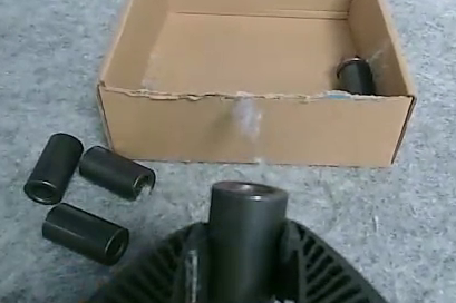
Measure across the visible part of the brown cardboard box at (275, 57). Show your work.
True size ≈ 14.9 cm
Endpoints: (108, 53), (403, 61)
Size in pixels = √((403 - 108)² + (61 - 53)²) = 295 px
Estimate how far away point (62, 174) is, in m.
0.244
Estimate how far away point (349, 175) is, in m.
0.269
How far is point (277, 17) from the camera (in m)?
0.378
